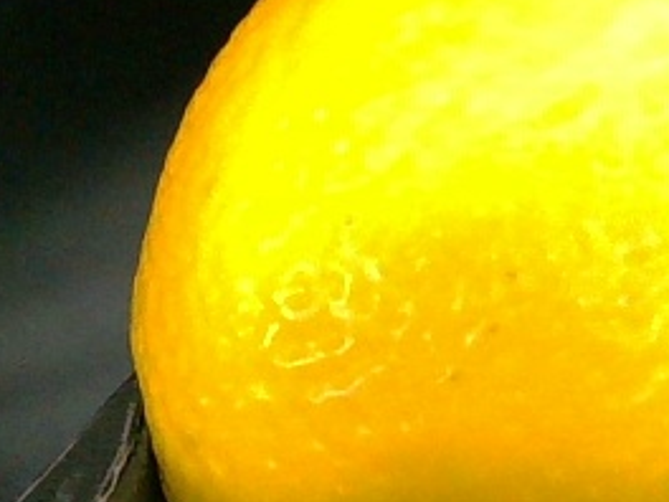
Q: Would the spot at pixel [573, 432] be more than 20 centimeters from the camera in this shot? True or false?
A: False.
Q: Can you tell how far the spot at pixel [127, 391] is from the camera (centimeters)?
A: Approx. 9.1 centimeters.
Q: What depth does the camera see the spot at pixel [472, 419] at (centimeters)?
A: Approx. 7.3 centimeters.
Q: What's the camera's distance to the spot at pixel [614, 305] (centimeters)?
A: Approx. 7.1 centimeters.
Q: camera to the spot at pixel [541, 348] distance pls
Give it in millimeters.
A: Approx. 72 millimeters.
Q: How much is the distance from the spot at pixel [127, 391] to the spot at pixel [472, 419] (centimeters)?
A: Approx. 3.3 centimeters.
